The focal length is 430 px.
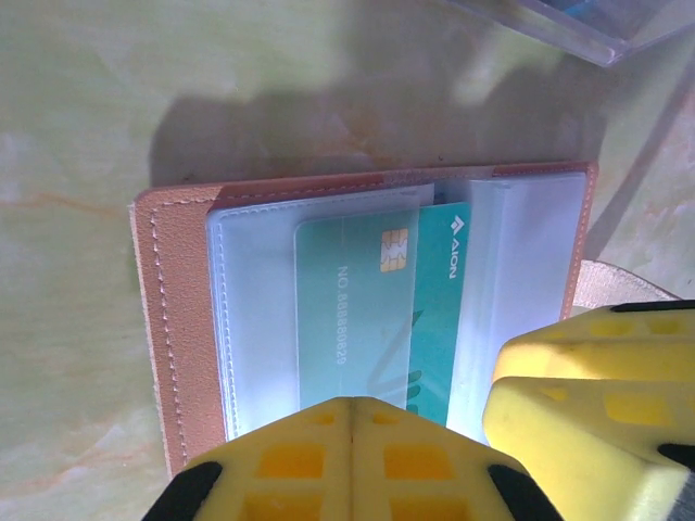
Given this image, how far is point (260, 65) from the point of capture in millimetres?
89

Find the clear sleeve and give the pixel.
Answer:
[255, 304]

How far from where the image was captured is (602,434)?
74 millimetres

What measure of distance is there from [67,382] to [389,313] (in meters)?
0.074

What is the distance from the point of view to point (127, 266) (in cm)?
8.6

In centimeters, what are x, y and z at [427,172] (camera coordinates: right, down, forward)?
(2.3, -2.5, 12.1)

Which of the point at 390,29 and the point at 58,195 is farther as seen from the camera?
the point at 390,29

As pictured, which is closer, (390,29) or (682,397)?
(682,397)

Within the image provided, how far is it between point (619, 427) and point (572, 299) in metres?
0.095

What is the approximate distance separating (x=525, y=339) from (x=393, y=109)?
7.0 centimetres

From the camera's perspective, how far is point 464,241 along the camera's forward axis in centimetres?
12.1

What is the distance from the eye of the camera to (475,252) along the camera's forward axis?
126mm

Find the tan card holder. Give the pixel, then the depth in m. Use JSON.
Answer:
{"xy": [163, 326], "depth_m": 0.093}

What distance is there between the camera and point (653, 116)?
0.184 metres

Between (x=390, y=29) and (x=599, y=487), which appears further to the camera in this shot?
(x=390, y=29)

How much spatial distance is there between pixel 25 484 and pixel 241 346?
2.00 inches

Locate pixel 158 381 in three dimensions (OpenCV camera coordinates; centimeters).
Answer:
(-4.3, 2.7, 9.6)

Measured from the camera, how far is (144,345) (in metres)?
0.092

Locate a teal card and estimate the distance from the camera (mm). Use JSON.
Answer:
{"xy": [358, 315], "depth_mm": 109}

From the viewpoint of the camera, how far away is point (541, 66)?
136 mm
